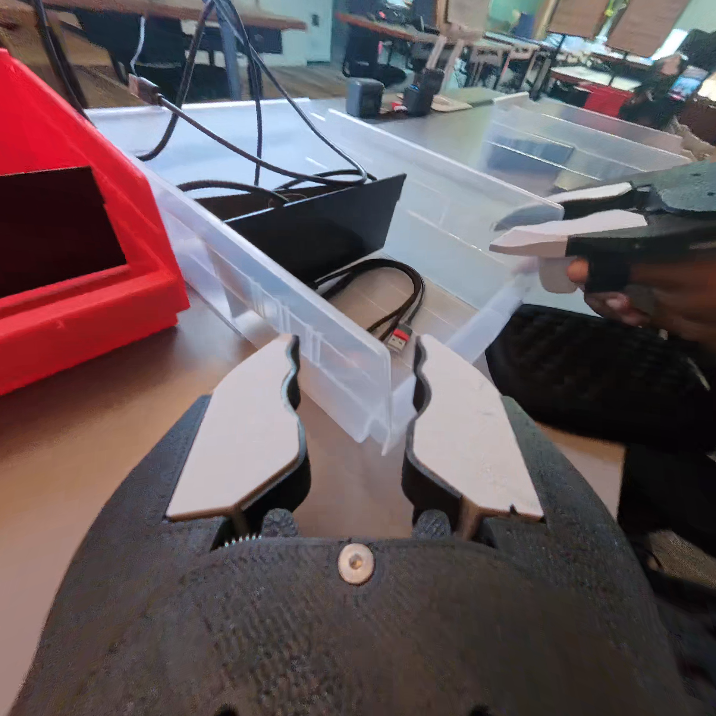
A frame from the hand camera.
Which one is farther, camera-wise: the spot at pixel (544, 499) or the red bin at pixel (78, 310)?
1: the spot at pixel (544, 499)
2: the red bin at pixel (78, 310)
2: the red bin at pixel (78, 310)
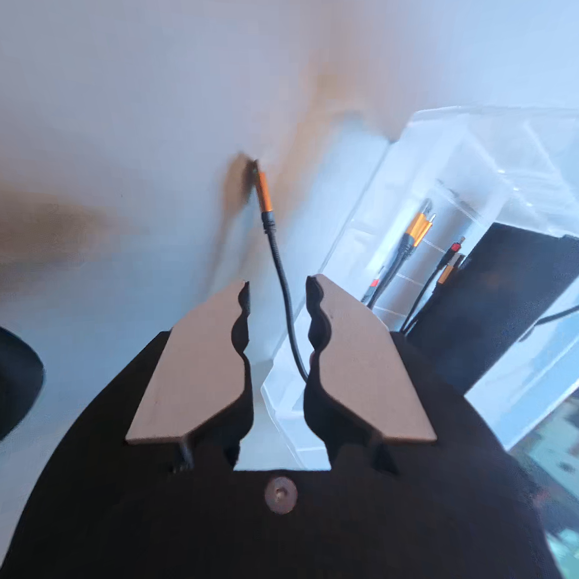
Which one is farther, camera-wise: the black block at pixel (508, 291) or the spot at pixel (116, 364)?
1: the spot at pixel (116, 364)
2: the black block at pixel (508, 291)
2: the black block at pixel (508, 291)
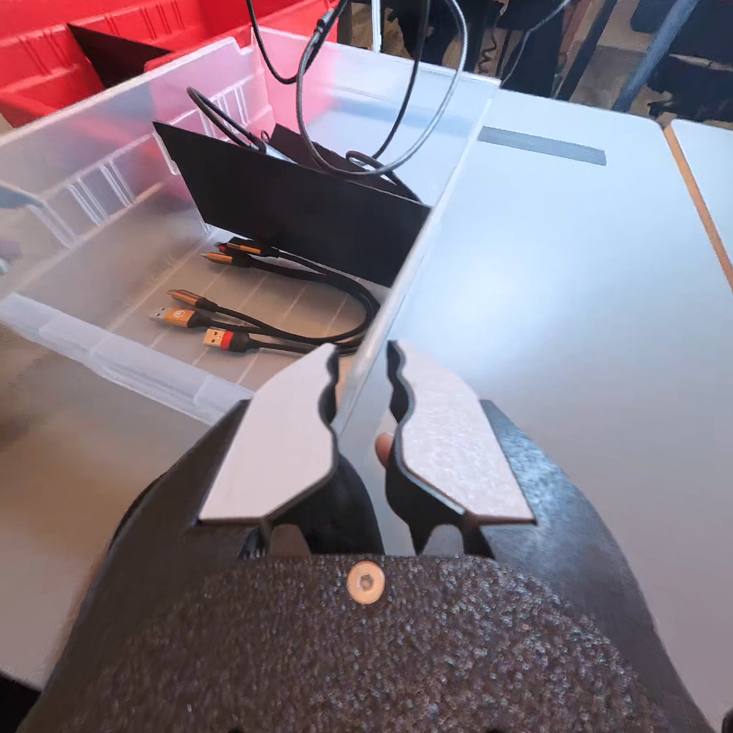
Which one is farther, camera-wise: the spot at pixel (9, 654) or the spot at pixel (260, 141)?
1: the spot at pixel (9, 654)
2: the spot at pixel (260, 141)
2: the spot at pixel (260, 141)
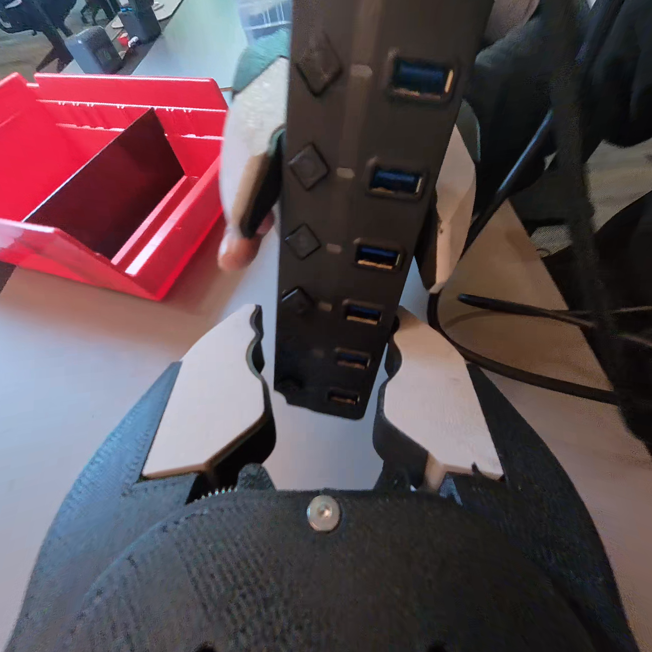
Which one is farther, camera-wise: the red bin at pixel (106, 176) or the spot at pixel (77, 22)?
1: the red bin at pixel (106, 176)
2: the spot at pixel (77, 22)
2: the spot at pixel (77, 22)
